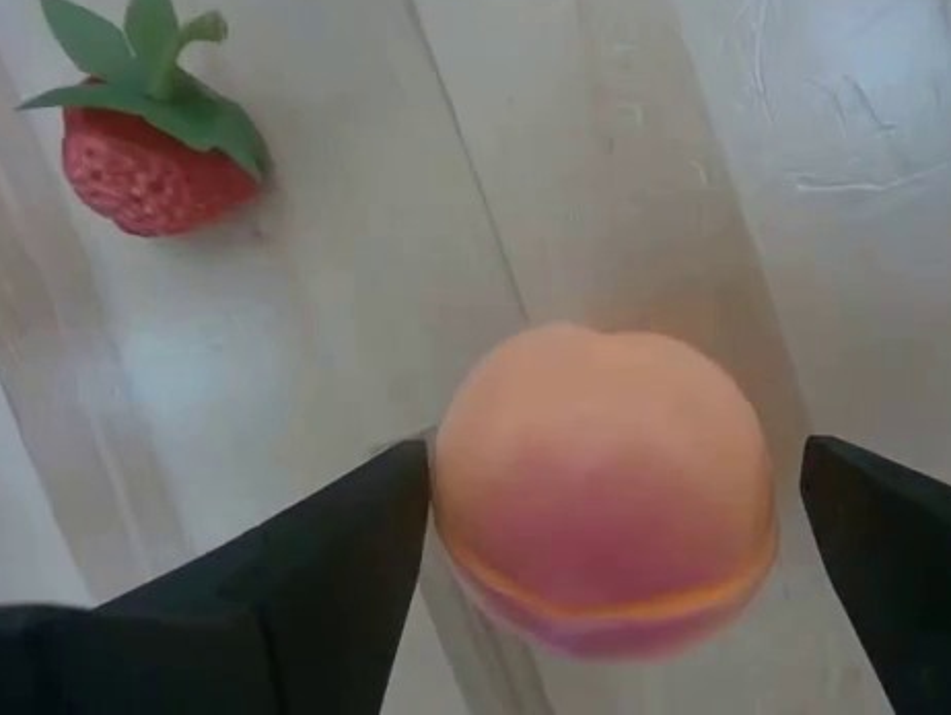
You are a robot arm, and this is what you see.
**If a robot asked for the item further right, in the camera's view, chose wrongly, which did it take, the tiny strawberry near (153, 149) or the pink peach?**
the tiny strawberry

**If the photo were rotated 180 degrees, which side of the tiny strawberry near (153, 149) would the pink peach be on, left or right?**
left

